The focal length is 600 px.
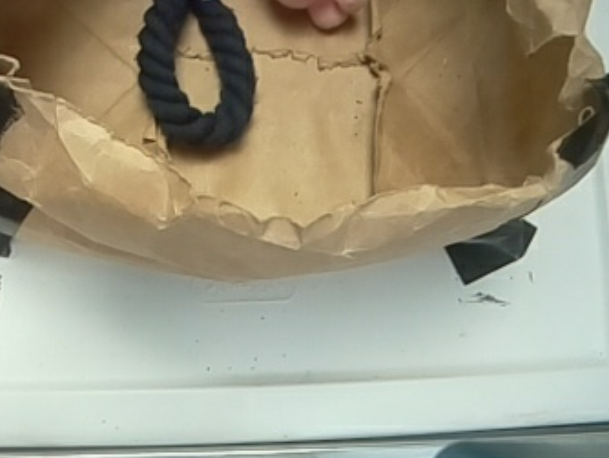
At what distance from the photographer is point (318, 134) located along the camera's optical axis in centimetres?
30.1

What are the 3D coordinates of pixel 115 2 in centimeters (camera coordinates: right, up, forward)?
(-9.0, 11.2, 29.2)

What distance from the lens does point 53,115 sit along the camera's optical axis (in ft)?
0.486

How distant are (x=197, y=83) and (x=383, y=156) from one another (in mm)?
95

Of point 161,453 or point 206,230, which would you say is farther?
point 161,453

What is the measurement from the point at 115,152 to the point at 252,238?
0.135ft

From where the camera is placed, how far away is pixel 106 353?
0.266 meters

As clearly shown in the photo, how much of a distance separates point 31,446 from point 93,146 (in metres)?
0.175

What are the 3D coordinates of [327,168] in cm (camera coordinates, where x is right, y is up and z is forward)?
(1.1, 2.9, 29.9)

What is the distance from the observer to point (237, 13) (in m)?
0.304

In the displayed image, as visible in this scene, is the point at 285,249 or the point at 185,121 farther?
the point at 185,121

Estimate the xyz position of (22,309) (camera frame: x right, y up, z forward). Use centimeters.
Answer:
(-13.0, -3.6, 26.3)

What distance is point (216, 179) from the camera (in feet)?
0.938

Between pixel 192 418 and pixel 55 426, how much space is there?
0.210 feet

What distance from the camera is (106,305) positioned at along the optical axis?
27.0cm

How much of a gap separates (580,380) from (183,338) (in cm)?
18.7

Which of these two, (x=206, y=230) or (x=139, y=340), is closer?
(x=206, y=230)

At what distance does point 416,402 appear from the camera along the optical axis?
28.5cm

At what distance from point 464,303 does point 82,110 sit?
0.202 m

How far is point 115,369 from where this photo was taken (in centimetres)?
26.5

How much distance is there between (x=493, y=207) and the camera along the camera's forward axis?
17.2cm
